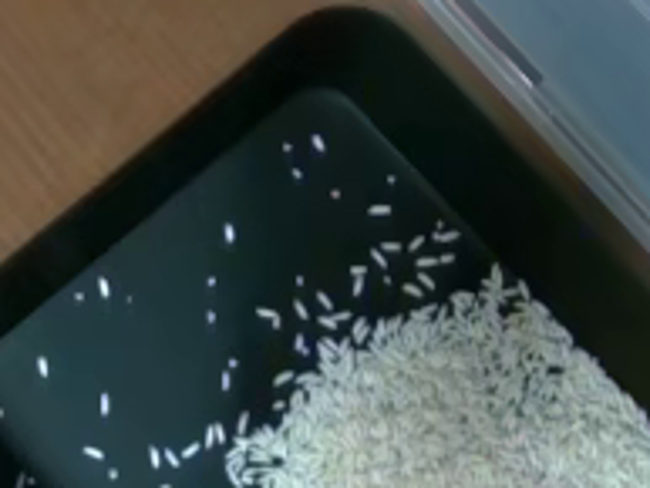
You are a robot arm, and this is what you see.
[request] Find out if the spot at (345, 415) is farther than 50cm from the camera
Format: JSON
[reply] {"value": false}
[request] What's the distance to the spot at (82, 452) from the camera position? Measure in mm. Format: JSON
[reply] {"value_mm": 332}
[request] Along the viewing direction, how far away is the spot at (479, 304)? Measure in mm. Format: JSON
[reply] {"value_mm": 372}
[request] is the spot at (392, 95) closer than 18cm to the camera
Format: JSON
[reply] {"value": false}
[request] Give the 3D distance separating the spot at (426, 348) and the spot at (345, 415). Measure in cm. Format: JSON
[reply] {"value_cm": 3.4}
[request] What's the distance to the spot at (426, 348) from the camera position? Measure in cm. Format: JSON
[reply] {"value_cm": 36.4}
